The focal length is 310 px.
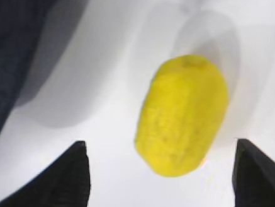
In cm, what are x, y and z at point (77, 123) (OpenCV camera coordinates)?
(-6.3, 2.1, 33.2)

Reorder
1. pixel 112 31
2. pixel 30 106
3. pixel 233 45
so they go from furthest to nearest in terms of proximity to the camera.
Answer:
1. pixel 30 106
2. pixel 112 31
3. pixel 233 45

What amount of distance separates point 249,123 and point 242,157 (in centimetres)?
11.1

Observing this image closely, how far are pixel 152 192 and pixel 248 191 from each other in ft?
0.605

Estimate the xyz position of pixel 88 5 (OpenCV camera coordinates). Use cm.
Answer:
(-4.6, -9.3, 29.7)

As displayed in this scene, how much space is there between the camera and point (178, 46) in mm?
234

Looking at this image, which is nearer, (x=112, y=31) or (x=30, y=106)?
(x=112, y=31)

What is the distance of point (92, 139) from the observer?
0.320 m

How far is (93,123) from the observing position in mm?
315

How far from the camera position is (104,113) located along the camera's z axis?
0.301 m

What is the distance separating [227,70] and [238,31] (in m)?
0.027

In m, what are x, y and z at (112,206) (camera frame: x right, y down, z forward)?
(-0.025, 0.102, 0.313)

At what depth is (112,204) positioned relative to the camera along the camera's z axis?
0.313m

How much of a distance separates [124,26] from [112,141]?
0.108 metres

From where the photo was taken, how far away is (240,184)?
10.5cm

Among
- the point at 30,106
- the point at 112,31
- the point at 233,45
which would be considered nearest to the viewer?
the point at 233,45

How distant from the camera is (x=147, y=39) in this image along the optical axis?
0.253 meters

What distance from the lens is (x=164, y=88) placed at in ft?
0.556

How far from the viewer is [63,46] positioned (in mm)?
331

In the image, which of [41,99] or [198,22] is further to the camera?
[41,99]

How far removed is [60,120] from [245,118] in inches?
8.47

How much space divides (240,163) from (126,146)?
18.9cm

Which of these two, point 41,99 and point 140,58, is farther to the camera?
point 41,99
